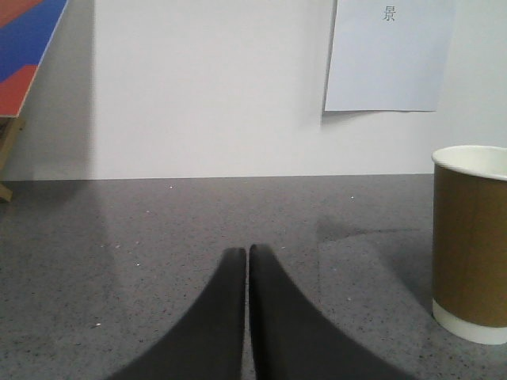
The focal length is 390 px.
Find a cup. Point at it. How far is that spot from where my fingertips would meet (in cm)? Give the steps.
Where the fingertips would meet: pixel (246, 271), depth ≈ 12.0 cm
Cup: pixel (470, 241), depth ≈ 27.2 cm
Ahead = object depth - fingertip depth = 27.2 - 12.0 = 15.2 cm
Right of the fingertips ≈ 15.4 cm
Down from the fingertips ≈ 1.6 cm
Distance = √(ahead² + right² + down²) = √(15.2² + 15.4² + 1.6²) = 21.7 cm
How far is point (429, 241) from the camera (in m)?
0.45
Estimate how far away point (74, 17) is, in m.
0.61
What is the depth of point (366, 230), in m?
0.48
